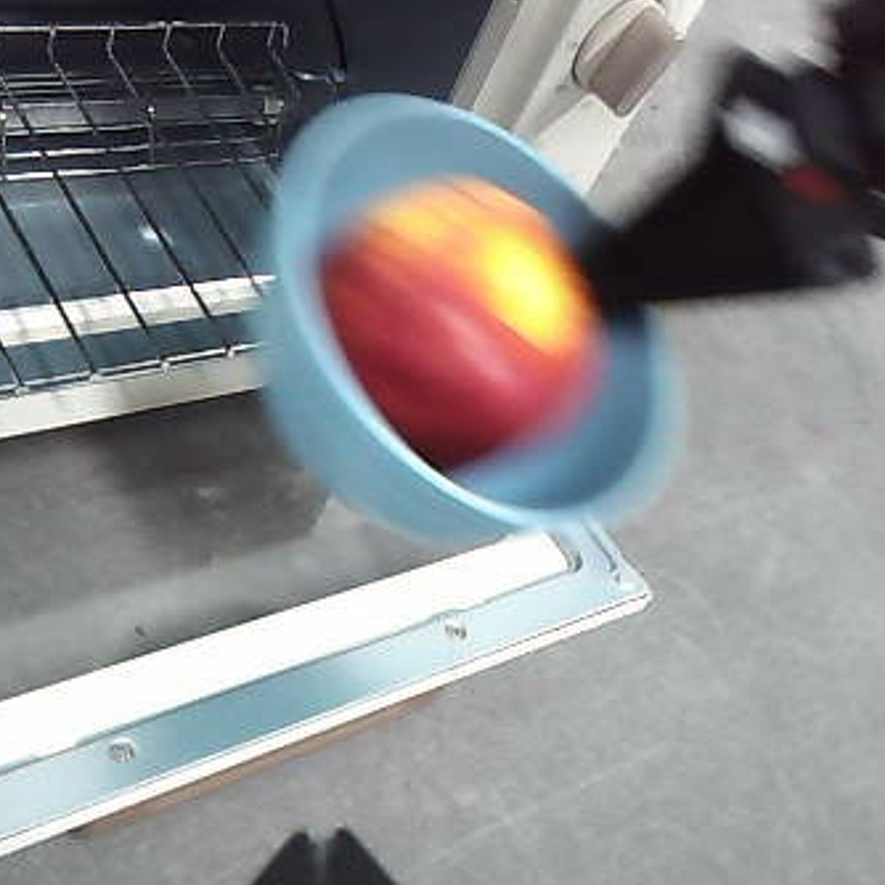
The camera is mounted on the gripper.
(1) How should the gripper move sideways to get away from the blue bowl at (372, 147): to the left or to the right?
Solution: Left
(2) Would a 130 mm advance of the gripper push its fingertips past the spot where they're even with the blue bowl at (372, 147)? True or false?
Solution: False
